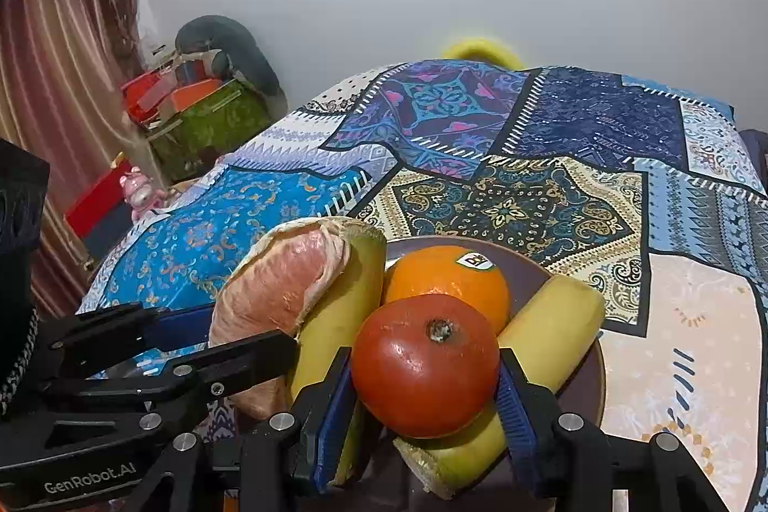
- measured depth of the red tomato (centimetres): 9.1
- measured depth of the patchwork cloth located at 627,186 (centimetres): 25.0
- the red tomato width (real) (centimetres): 4.5
